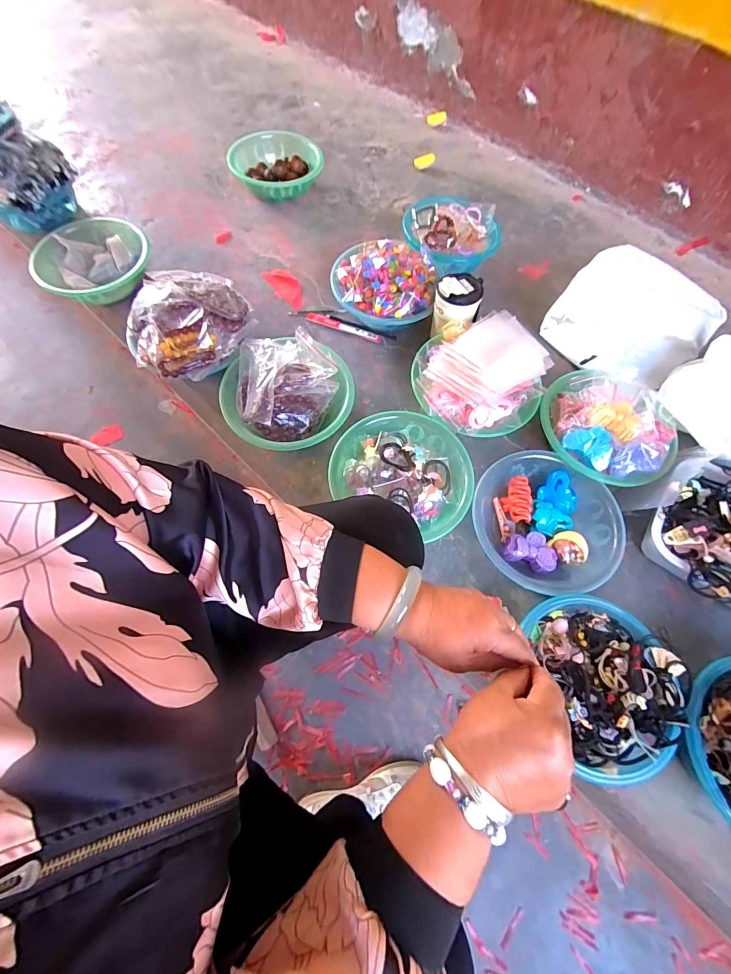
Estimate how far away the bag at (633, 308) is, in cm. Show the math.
Endpoints: (580, 269), (696, 358)
Actual size ≈ 31.0 cm
Size in the image = sqrt((696 - 580)^2 + (358 - 269)^2) = 146 px
Focal length ≈ 380 px
Depth = focal length * actual size / size in the image = 380 * 31.0 / 146 = 80.7 cm
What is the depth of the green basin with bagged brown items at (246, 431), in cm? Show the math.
Endpoints: (218, 393), (355, 393)
Actual size ≈ 25.6 cm
Size in the image = 355 - 218 = 137 px
Depth = focal length * actual size / size in the image = 380 * 25.6 / 137 = 71.0 cm
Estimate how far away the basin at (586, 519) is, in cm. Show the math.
Endpoints: (472, 522), (624, 522)
Actual size ≈ 25.8 cm
Size in the image = 624 - 472 = 152 px
Depth = focal length * actual size / size in the image = 380 * 25.8 / 152 = 64.5 cm
